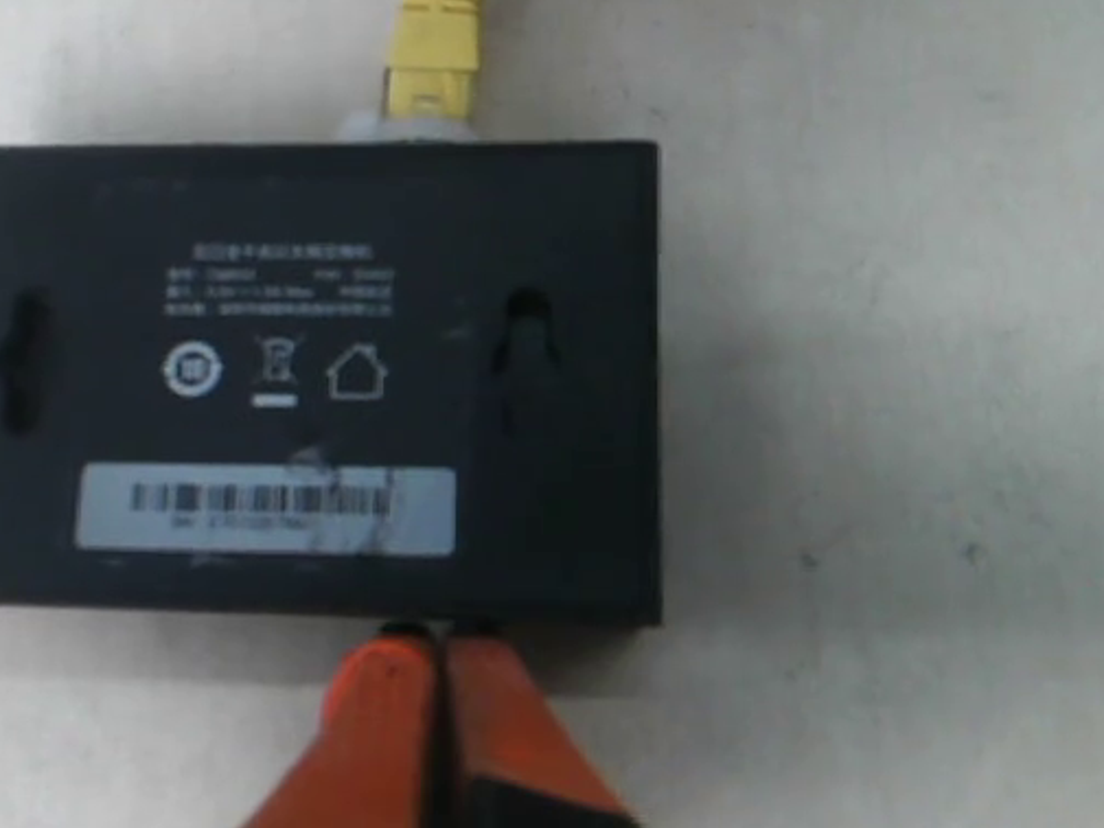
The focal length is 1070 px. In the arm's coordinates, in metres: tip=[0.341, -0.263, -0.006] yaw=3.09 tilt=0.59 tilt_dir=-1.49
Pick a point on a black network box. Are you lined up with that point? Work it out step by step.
Black network box: pixel (226, 377)
Going straight down, the gripper lands at: (451, 701)
Error right in the picture ≈ -0.021 m
Error up in the picture ≈ 0.032 m
Picture right, in the arm's axes = (cos(yaw), sin(yaw)) = (cos(3.09), sin(3.09)) = (-0.999, 0.052)
Picture up, in the arm's axes = (-sin(yaw), cos(yaw)) = (-0.052, -0.999)
Move = error right * picture right + error up * picture up = -0.021 * (-0.999, 0.052) + 0.032 * (-0.052, -0.999) = (0.019, -0.033) m
Goal = tip + move = (0.341, -0.263) + (0.019, -0.033) = (0.360, -0.296) m
Distance to move = sqrt(0.019^2 + (-0.033)^2) = 0.038 m
Lined up (within 0.02 m)? 0.038 >= 0.02, so no
